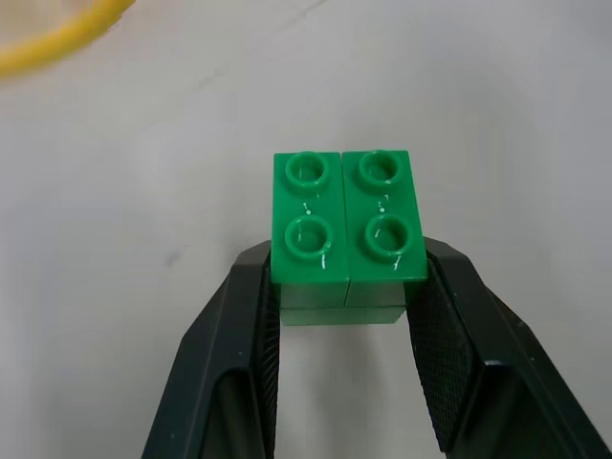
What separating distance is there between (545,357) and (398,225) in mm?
35

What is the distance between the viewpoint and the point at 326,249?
0.077 m

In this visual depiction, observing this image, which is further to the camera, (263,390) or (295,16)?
(295,16)

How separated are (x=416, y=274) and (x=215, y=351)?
42mm

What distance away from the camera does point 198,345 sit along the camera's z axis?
6.4cm

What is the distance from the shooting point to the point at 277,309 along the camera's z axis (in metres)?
0.086

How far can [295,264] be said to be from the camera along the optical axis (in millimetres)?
79

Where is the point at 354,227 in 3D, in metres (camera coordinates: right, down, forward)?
(0.010, -0.001, 0.082)

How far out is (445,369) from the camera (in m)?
0.068

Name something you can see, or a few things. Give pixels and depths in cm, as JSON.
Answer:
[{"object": "green cube", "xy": [349, 225], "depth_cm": 8.2}]

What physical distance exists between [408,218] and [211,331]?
1.85 inches

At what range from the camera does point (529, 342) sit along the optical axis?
6.2cm

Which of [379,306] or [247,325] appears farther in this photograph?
[379,306]

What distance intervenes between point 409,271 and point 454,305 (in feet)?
0.042

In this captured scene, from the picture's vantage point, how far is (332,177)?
0.088m

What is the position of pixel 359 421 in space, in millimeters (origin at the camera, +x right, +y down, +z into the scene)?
(15, 53, 105)

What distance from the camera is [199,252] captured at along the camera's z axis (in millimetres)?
139

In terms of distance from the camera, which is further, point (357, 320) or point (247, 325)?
point (357, 320)
